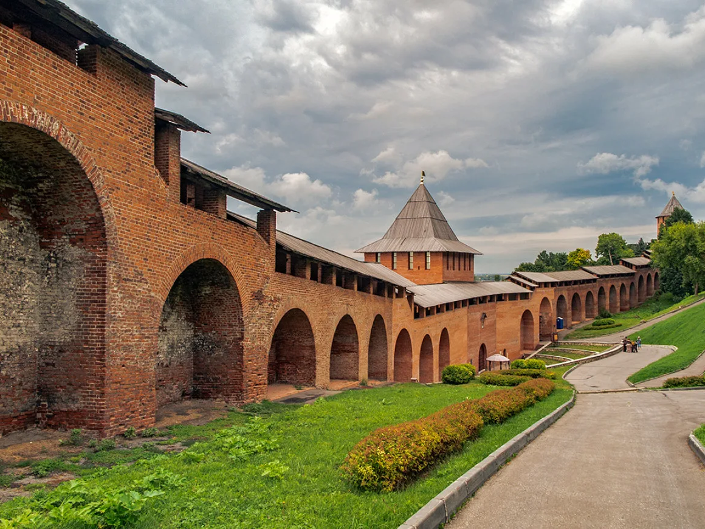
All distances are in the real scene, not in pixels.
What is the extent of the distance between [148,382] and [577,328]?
4619cm

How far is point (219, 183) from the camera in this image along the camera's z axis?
36.8ft

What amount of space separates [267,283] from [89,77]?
6.33 metres

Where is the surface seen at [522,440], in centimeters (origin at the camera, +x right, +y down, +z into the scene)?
(287, 297, 861)

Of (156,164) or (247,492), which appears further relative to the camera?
(156,164)

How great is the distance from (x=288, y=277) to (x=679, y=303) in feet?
172

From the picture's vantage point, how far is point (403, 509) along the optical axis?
16.8 feet

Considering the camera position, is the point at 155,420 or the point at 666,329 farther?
the point at 666,329

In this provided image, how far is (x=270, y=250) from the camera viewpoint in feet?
44.8

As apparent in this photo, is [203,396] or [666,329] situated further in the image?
[666,329]

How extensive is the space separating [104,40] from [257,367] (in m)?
7.65

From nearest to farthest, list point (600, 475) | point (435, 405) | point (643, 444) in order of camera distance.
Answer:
point (600, 475) < point (643, 444) < point (435, 405)

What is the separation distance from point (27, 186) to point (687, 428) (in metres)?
13.2

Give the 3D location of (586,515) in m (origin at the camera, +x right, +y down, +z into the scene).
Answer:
(2.48, 2.66, 5.36)

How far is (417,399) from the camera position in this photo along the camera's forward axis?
13388 millimetres

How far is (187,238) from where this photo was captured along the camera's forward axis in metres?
10.6

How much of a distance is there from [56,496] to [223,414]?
567cm

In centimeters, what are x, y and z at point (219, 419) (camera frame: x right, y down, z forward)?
(-266, 311, 1062)

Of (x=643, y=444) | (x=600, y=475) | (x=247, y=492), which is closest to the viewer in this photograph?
(x=247, y=492)

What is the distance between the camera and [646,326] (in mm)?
43233

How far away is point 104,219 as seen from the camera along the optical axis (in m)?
8.67

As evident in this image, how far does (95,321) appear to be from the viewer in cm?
871

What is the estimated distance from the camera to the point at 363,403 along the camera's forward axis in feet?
40.7
